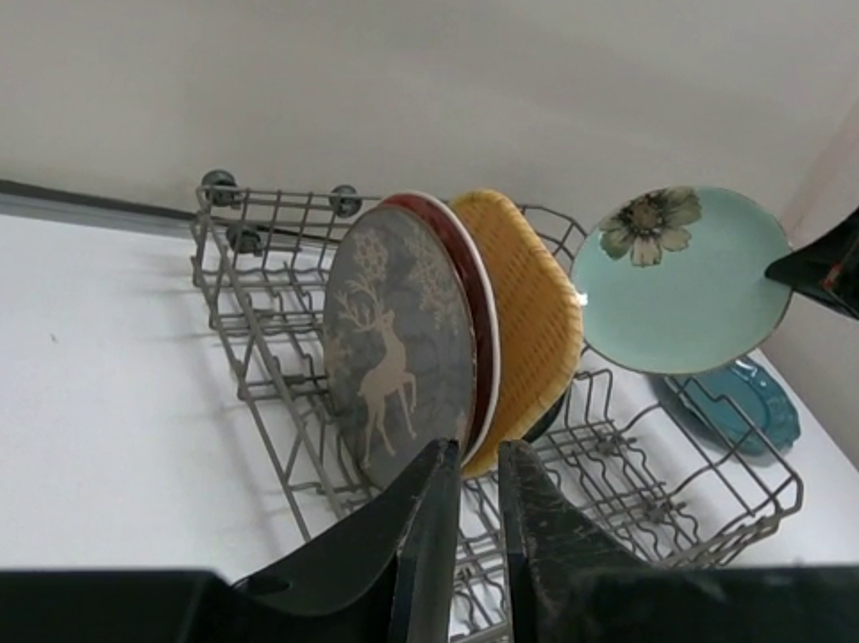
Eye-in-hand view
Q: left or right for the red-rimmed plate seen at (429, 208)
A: I'm going with left.
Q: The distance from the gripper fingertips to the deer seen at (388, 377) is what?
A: 35.5 centimeters, roughly.
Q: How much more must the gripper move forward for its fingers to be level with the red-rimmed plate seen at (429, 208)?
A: About 30.1 centimeters.
